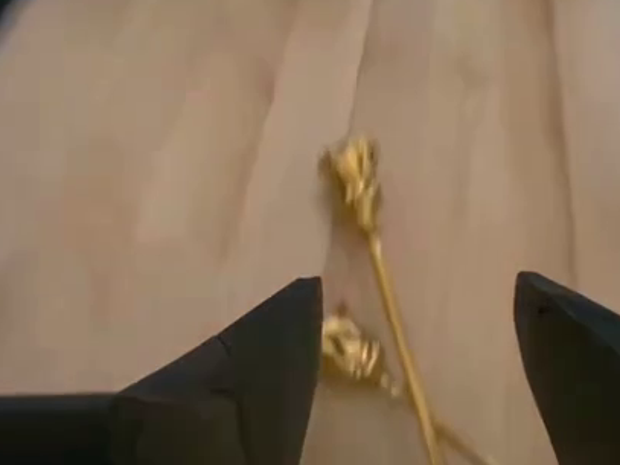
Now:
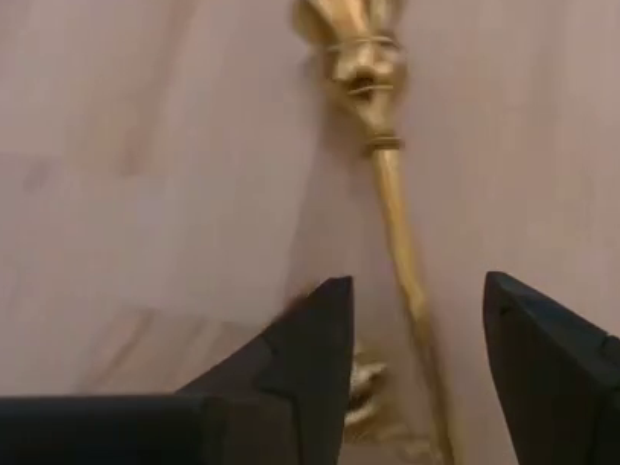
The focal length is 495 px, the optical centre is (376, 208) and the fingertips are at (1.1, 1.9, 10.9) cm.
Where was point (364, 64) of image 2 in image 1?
[361, 193]
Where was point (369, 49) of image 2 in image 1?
[362, 185]
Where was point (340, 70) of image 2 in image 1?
[348, 196]
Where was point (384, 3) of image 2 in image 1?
[369, 162]
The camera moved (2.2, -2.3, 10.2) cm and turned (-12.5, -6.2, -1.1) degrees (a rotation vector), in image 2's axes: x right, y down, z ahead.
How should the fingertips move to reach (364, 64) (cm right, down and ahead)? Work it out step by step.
Same point in image 1: (361, 193)
Lens distortion: small
With the camera's turn undone = (361, 193) rotated by (12.5, 6.2, 1.1) degrees = (417, 82)
Parallax in x = 417 - 364 = 53 px
Pixels from centre = 417 - 376 = 41 px
Depth = (focal length · move right - pixels from centre · move ahead) / parallax = (495 · 2.2 - 41 · 10.2) / 53 = (1089 - 418.2) / 53 = 670.8 / 53 = 12.7 cm
Right of the camera = (x - centre x) · depth / focal length = (364 - 376) · 12.7 / 495 = -0.3 cm
Down from the camera = (y - centre y) · depth / focal length = (64 - 208) · 12.7 / 495 = -3.7 cm
Offset = (right, down, depth) - fingertips = (-0.3, -3.7, 12.7) - (1.1, 1.9, 10.9) = (-1.4, -5.6, 1.8) cm
Between the fingers? no
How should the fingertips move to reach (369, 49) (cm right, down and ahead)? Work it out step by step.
Same point in image 1: (362, 185)
Lens distortion: small
With the camera's turn undone = (362, 185) rotated by (12.5, 6.2, 1.1) degrees = (418, 74)
Parallax in x = 418 - 369 = 49 px
Pixels from centre = 418 - 376 = 42 px
Depth = (focal length · move right - pixels from centre · move ahead) / parallax = (495 · 2.2 - 42 · 10.2) / 49 = (1089 - 428.4) / 49 = 660.6 / 49 = 13.5 cm
Right of the camera = (x - centre x) · depth / focal length = (369 - 376) · 13.5 / 495 = -0.2 cm
Down from the camera = (y - centre y) · depth / focal length = (49 - 208) · 13.5 / 495 = -4.3 cm
Offset = (right, down, depth) - fingertips = (-0.2, -4.3, 13.5) - (1.1, 1.9, 10.9) = (-1.3, -6.2, 2.6) cm
Between the fingers? no
